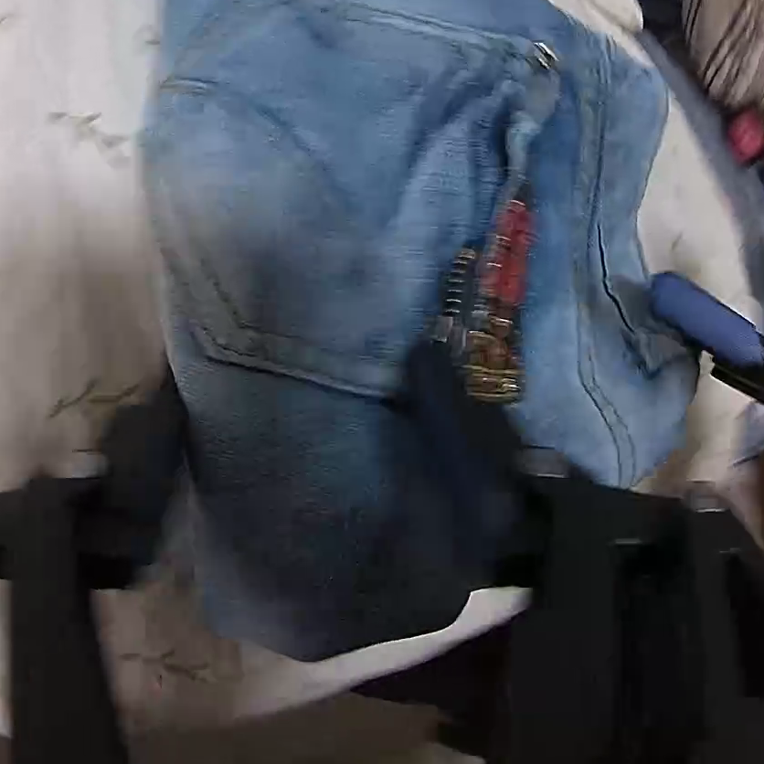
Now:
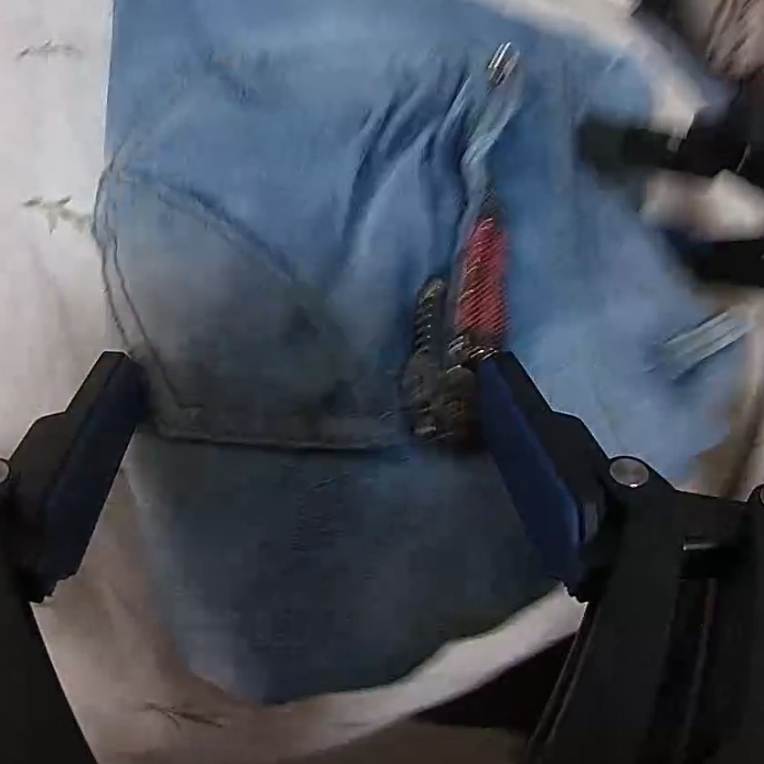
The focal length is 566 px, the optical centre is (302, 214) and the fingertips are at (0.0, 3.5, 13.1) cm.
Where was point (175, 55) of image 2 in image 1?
out of view
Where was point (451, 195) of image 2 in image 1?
[493, 168]
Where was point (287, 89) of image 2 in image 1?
[351, 34]
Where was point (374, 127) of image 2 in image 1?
[430, 89]
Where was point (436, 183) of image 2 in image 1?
[481, 154]
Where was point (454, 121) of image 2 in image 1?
[501, 99]
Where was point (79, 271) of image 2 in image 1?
[101, 193]
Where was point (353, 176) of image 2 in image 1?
[408, 132]
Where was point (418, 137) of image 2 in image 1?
[469, 107]
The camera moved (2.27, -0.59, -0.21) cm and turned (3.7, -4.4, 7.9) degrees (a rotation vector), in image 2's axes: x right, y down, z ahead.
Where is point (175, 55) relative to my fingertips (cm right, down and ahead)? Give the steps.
In image 1: out of view, so can't triangulate
Depth by eye ≈ 15.6 cm
Right of the camera ≈ -3.6 cm
Down from the camera ≈ -4.6 cm
From the fingertips = (right, down, depth) − fingertips = (-3.6, -4.6, 15.6) − (0.0, 3.5, 13.1) = (-3.6, -8.1, 2.5) cm
Between the fingers? no
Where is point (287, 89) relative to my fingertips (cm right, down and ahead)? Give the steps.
In image 1: (351, 34)
Lens distortion: small
Corrected for the turn = (351, 34) rotated by (-3.7, 4.4, -7.9) degrees = (371, 64)
Parallax in x = 371 − 287 = 84 px
Pixels from centre = 371 − 302 = 69 px
Depth = (focal length × move right − pixels from centre × move ahead) ÷ parallax = (566 × 2.27 − 69 × (-0.21)) ÷ 84 = (1284.82 − (-14.49)) ÷ 84 = 1299.31 ÷ 84 = 15.5 cm
Right of the camera = (x − centre x) × depth ÷ focal length = (287 − 302) × 15.5 ÷ 566 = -0.4 cm
Down from the camera = (y − centre y) × depth ÷ focal length = (89 − 214) × 15.5 ÷ 566 = -3.4 cm
From the fingertips = (right, down, depth) − fingertips = (-0.4, -3.4, 15.5) − (0.0, 3.5, 13.1) = (-0.4, -6.9, 2.4) cm
Between the fingers? no
